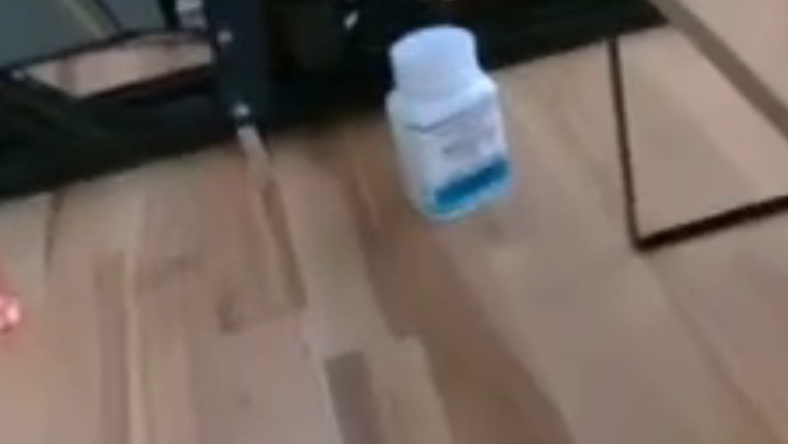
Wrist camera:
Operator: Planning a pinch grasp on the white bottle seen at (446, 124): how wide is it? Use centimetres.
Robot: 5.0 cm
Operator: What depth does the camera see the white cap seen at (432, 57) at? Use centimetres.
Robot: 52.2 cm
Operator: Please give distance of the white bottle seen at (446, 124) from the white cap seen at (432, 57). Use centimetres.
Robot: 3.1 cm
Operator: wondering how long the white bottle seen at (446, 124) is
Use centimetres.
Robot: 8.8 cm
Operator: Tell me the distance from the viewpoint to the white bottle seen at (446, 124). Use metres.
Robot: 0.530 m
